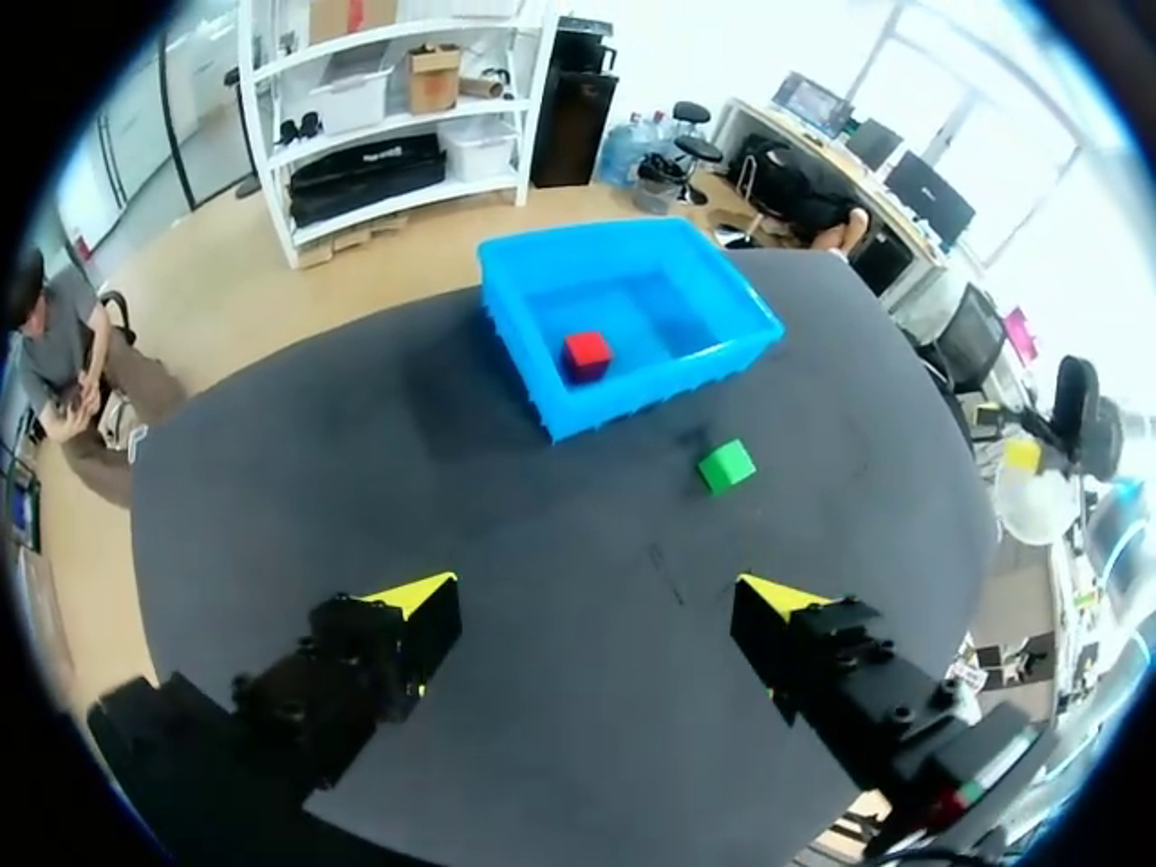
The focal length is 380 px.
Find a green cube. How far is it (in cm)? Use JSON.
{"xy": [727, 466], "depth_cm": 27.9}
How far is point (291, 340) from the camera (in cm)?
103.2
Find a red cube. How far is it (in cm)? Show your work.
Position in the image: (582, 353)
Endpoints: (564, 356), (611, 356)
Apparent span = 611 − 564 = 47 px
Actual span ≈ 3.7 cm
Distance = focal length × actual span / apparent span = 380 × 3.7 / 47 = 29.9 cm
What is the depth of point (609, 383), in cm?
23.4
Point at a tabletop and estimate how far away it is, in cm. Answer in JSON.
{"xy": [363, 470], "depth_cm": 24.5}
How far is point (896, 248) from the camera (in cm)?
151.9
